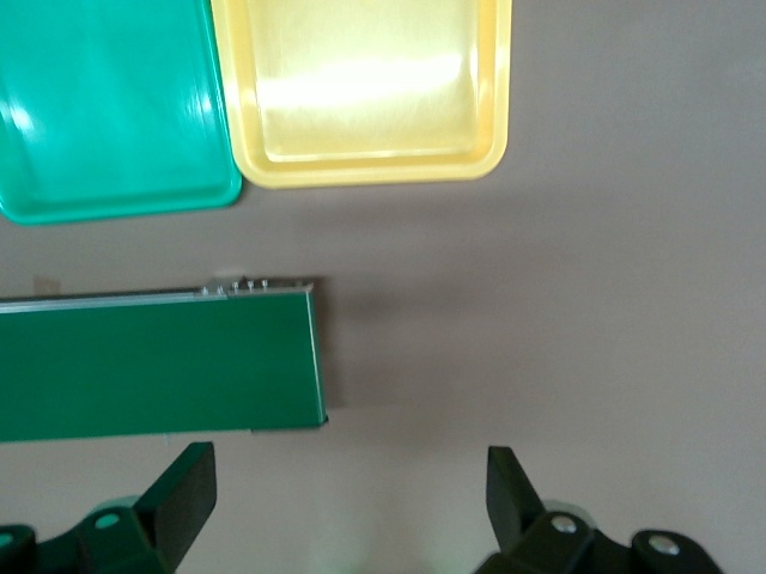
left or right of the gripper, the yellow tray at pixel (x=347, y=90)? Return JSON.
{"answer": "left"}
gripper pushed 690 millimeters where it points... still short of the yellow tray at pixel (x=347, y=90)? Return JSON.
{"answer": false}
